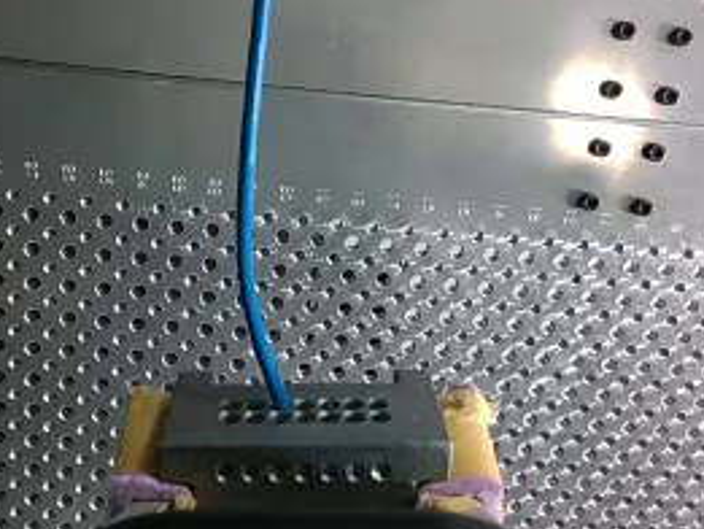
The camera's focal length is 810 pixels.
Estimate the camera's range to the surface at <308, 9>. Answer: 43.2cm
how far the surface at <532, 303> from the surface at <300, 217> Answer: 14.6cm
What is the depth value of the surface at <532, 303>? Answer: 48.5cm
